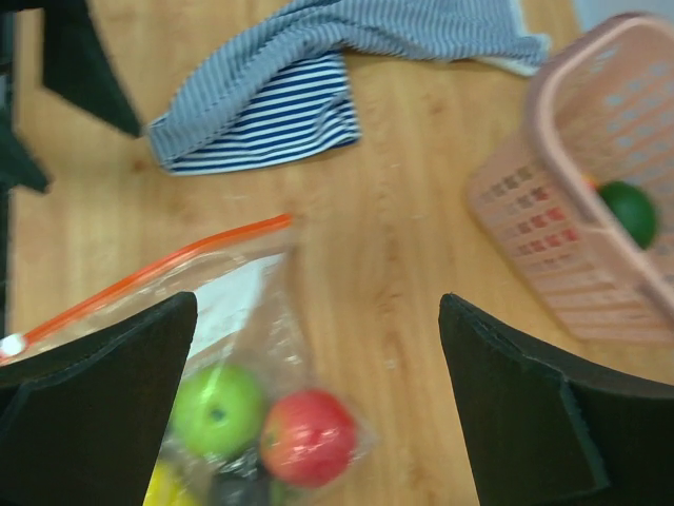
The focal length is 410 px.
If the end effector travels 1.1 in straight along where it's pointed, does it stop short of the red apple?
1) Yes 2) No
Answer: 2)
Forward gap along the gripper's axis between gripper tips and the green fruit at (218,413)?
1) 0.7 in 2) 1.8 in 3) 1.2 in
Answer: 3)
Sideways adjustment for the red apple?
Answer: left 0.5 in
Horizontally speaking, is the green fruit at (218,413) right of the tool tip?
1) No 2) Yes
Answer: 1)
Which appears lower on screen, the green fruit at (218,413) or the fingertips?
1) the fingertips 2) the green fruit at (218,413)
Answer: 2)
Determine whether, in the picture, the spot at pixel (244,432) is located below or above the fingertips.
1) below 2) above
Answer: 1)
